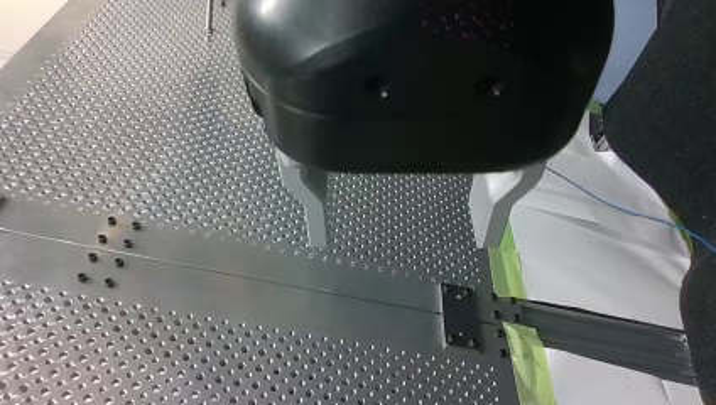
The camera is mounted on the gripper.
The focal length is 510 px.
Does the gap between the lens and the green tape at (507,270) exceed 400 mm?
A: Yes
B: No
A
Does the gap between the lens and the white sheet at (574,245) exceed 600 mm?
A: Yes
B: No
A
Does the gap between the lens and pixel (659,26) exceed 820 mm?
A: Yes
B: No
A
